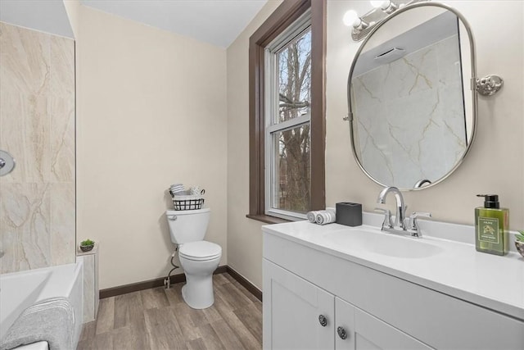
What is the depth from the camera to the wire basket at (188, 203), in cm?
230.7
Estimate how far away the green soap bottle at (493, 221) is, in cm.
80.0
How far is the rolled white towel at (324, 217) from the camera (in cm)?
129.6
